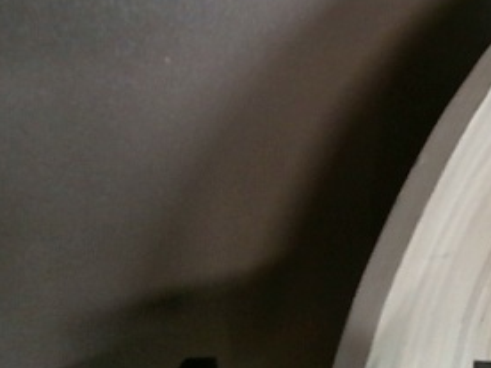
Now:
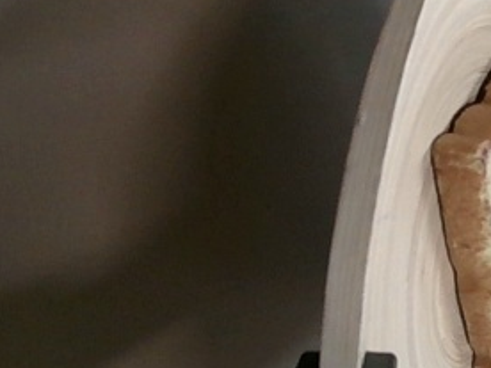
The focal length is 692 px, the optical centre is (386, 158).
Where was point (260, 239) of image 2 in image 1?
out of view
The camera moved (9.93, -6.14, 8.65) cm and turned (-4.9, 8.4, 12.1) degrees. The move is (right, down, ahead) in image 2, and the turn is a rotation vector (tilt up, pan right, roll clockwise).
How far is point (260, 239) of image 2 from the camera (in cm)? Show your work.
Match in image 1: out of view, so can't triangulate
Depth ≈ 26.1 cm
